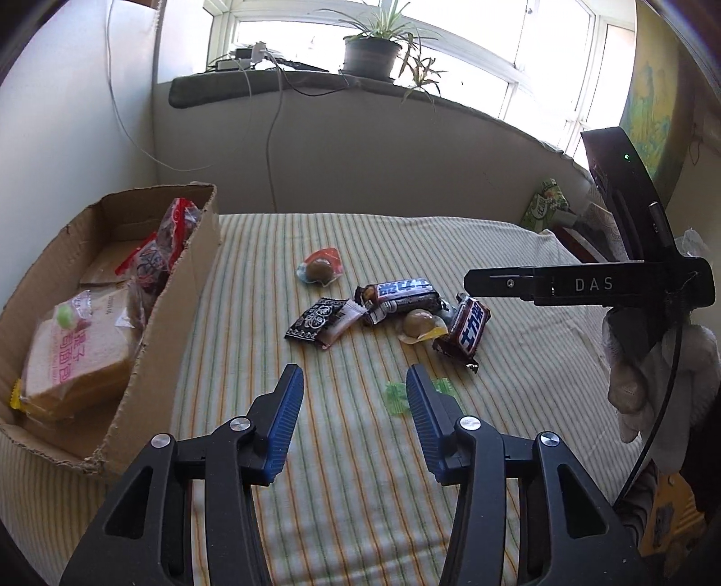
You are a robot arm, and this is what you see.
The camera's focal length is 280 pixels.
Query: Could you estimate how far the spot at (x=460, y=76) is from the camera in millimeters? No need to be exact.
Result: Approx. 1079 mm.
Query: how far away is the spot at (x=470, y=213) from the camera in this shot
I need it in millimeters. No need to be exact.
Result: Approx. 812 mm.
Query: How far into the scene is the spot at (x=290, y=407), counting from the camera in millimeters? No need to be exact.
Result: Approx. 94 mm.
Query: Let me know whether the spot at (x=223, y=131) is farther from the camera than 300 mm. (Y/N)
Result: Y.
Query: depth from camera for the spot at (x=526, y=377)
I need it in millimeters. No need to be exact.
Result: Approx. 204 mm.
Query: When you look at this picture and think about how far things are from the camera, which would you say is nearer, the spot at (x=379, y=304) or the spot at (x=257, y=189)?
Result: The spot at (x=379, y=304).
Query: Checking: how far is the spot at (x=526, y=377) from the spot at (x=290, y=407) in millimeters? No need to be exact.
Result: Approx. 207 mm.
